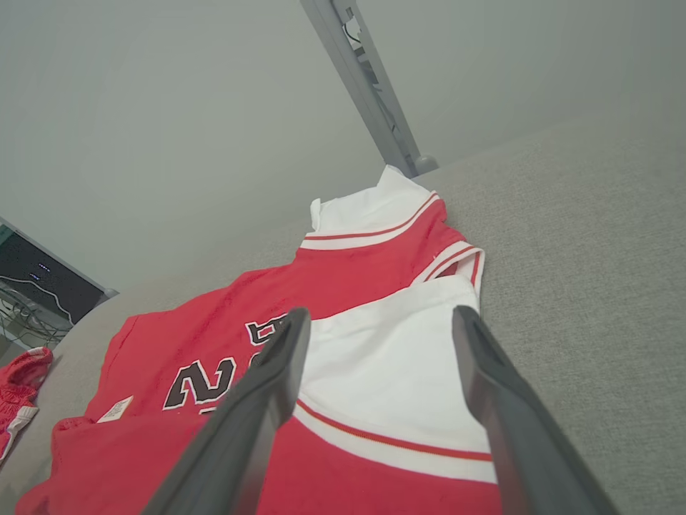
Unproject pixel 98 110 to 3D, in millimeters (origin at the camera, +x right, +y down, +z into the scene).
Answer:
(-463, -278, 720)

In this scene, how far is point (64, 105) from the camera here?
2.375 feet

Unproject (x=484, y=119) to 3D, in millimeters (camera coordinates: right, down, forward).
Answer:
(242, -236, 595)

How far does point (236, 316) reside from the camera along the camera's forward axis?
1.098 feet

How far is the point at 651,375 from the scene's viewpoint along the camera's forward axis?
14.7cm

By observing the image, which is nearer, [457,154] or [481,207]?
[481,207]

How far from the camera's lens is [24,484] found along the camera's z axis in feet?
1.167

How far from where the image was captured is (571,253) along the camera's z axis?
0.717 ft

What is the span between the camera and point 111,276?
108.0cm

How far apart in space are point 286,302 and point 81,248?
0.972m

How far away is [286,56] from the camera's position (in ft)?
1.945

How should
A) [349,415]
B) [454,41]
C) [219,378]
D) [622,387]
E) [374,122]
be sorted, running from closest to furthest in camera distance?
1. [622,387]
2. [349,415]
3. [219,378]
4. [454,41]
5. [374,122]

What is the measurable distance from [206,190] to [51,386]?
457 millimetres

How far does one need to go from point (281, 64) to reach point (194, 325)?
457 mm

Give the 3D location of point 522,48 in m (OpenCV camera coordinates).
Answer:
(0.268, -0.312, 0.515)

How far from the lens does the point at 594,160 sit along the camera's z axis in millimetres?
271

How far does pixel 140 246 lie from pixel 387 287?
0.909 metres

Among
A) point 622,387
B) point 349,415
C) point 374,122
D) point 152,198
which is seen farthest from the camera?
point 152,198

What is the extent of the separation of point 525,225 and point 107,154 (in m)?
0.842

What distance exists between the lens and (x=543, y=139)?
32.5 centimetres

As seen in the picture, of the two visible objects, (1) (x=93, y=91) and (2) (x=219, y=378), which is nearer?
(2) (x=219, y=378)

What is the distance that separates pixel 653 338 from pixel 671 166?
152mm

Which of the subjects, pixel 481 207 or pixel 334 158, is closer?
pixel 481 207
